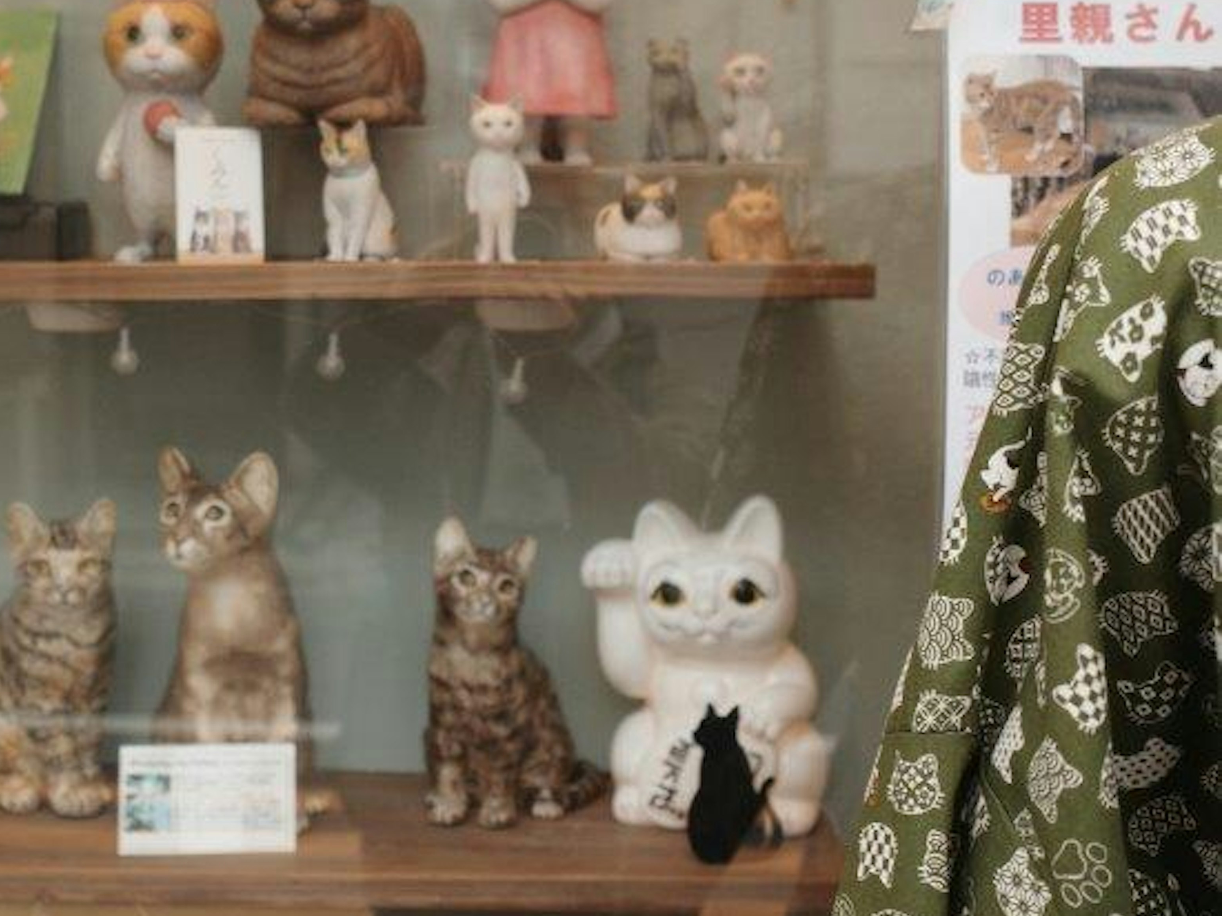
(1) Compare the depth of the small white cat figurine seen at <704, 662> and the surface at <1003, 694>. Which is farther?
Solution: small white cat figurine seen at <704, 662>
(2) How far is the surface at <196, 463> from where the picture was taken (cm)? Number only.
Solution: 180.8
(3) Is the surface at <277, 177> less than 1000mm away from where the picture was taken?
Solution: no
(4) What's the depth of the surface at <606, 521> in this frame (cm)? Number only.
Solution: 180.4
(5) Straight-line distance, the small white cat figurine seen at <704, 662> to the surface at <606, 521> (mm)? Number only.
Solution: 102
